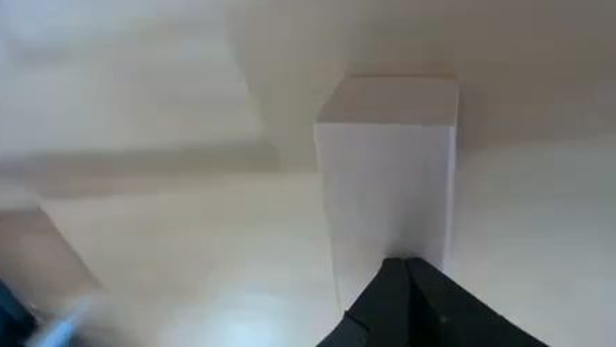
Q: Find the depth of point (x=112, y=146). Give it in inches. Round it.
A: 6 inches
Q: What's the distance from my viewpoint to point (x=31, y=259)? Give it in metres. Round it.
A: 0.21 metres
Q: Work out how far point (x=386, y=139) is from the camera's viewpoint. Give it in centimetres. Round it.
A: 9 centimetres
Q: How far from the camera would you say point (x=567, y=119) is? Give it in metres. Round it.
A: 0.10 metres
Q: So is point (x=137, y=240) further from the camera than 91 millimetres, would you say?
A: yes
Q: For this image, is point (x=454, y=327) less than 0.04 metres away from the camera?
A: no
